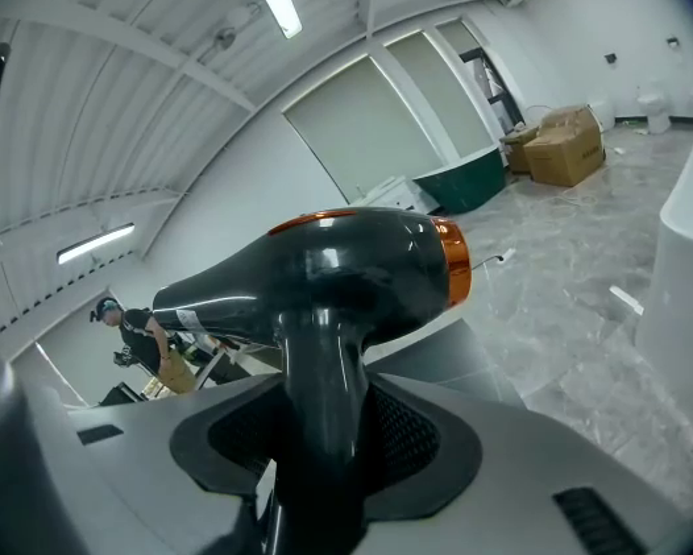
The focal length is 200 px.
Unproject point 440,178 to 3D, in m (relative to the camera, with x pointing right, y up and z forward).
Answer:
(1.115, 1.149, 2.098)

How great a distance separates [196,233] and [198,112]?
6.714 ft

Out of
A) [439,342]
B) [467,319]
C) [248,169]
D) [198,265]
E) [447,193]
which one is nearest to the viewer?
[439,342]

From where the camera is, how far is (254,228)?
116.22 inches

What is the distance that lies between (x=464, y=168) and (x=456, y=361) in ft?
8.098

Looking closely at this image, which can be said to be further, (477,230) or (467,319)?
(477,230)

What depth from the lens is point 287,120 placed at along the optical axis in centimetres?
235.2

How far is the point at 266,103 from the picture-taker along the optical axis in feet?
7.253

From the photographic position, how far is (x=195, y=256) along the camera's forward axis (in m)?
3.114

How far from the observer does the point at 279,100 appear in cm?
221.7

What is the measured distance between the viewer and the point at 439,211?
2721mm

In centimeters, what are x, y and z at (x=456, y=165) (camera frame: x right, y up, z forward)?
(131.8, 131.5, 203.7)

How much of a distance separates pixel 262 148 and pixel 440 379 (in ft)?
10.897

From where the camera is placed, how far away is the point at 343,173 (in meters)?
2.692

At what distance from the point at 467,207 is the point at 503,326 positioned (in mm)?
1838

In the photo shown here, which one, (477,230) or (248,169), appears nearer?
(477,230)

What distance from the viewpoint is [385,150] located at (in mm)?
2553

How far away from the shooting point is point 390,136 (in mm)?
2467

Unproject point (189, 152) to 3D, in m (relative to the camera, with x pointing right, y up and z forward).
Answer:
(-2.170, 1.759, 2.029)

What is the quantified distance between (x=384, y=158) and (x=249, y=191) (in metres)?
2.073

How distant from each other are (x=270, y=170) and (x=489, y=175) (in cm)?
295.6

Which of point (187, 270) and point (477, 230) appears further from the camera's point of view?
point (187, 270)

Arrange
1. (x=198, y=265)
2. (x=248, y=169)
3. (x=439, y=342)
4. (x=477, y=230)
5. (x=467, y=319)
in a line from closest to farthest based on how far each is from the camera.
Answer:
(x=439, y=342) → (x=467, y=319) → (x=477, y=230) → (x=248, y=169) → (x=198, y=265)
